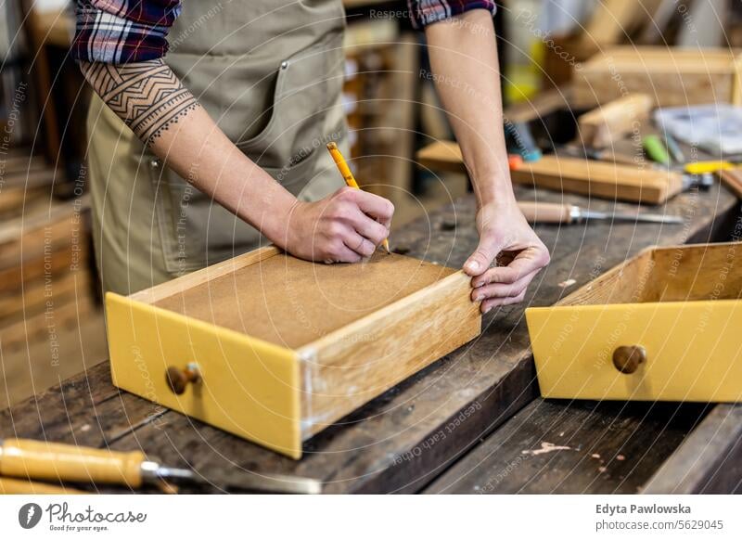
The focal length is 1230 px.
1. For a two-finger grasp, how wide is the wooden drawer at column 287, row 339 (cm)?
21.3 cm
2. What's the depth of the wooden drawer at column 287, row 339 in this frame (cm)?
122.9 cm
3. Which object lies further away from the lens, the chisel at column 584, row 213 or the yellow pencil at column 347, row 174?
the chisel
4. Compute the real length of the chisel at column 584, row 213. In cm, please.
23.3 cm
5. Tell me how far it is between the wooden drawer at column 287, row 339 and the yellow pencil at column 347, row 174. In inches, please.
12.3 in
